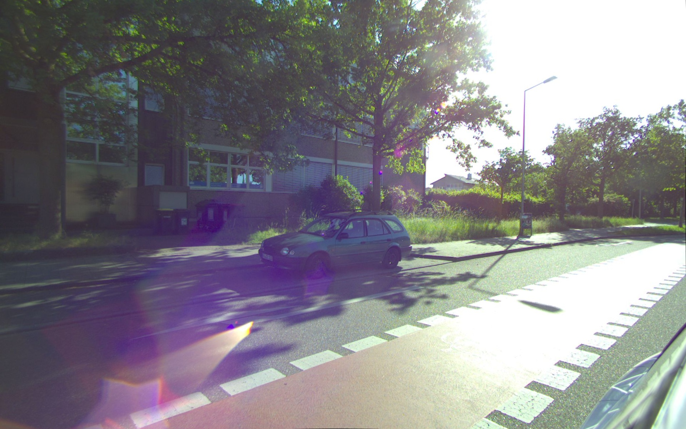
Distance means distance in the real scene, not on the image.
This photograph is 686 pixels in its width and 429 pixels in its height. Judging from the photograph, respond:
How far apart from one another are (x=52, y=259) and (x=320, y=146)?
18.0 metres

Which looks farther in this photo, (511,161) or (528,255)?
(511,161)

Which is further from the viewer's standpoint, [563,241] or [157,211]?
[563,241]

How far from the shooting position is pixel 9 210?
41.7ft

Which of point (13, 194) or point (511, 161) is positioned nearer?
point (13, 194)

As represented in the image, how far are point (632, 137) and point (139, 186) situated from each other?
45520 mm

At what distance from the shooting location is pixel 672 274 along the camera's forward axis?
8557 mm

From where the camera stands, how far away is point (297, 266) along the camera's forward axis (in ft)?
24.6

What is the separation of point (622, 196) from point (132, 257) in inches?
2652

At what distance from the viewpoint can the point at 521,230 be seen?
20.9 meters

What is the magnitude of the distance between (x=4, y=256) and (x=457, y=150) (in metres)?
18.1

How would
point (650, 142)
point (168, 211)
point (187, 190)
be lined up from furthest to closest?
point (650, 142)
point (187, 190)
point (168, 211)

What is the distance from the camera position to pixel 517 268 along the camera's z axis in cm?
939

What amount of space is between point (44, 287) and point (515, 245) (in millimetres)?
14683

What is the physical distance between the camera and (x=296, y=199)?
20559 mm

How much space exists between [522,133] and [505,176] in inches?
321

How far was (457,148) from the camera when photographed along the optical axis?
1881 centimetres

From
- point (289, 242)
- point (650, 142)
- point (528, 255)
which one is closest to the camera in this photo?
point (289, 242)

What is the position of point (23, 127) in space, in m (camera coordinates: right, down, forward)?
(-10.85, -2.74, 12.24)

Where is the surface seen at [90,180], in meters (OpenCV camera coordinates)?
(-11.11, -1.31, 15.92)

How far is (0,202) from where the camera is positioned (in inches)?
577

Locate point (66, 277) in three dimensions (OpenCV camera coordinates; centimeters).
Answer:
(-517, 122, 675)

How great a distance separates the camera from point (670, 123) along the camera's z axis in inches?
1222
